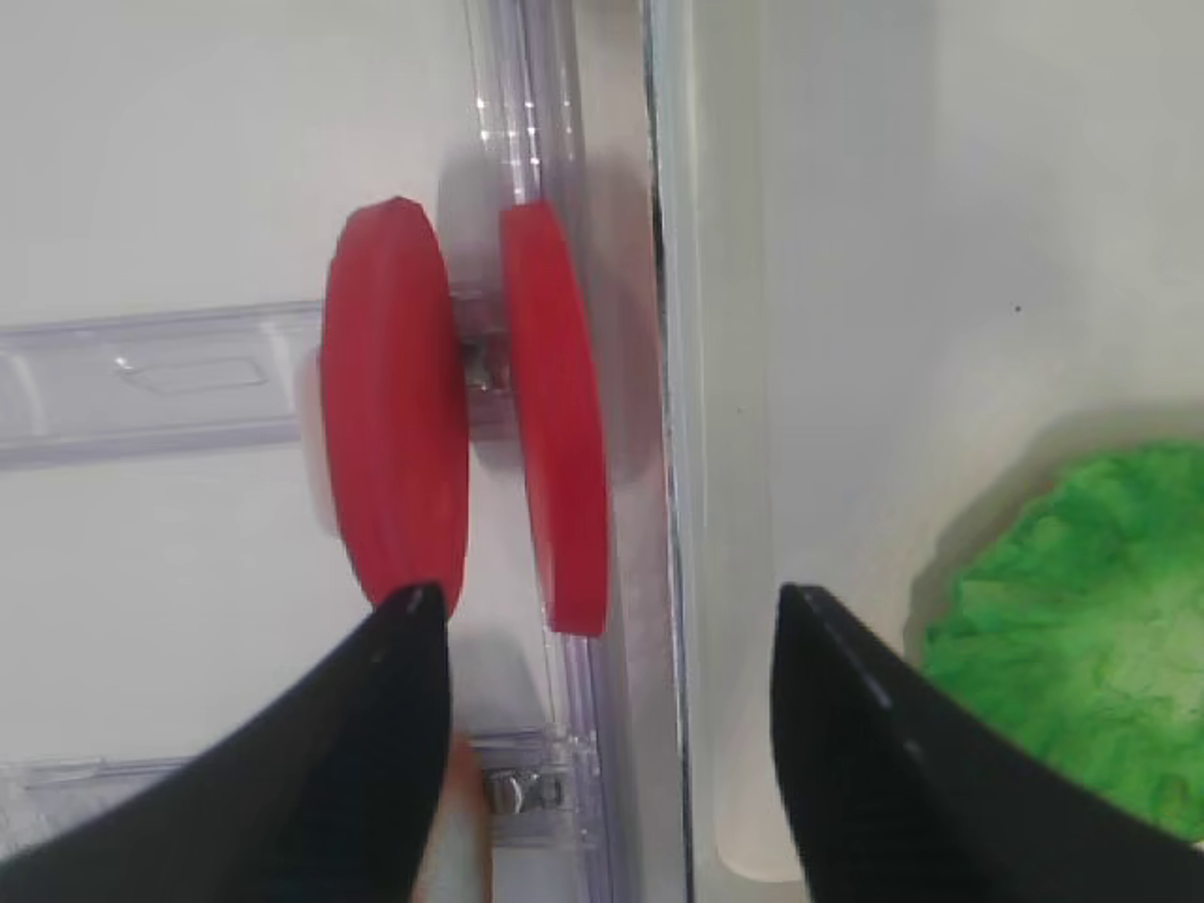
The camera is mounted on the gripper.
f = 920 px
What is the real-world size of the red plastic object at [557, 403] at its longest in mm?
approx. 76 millimeters
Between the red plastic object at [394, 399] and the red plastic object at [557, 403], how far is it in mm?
approx. 27 millimeters
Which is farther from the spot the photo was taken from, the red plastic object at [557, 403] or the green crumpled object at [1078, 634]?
the green crumpled object
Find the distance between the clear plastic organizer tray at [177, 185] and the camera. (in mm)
approx. 208 millimeters
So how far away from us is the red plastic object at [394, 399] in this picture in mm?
approx. 147 millimeters
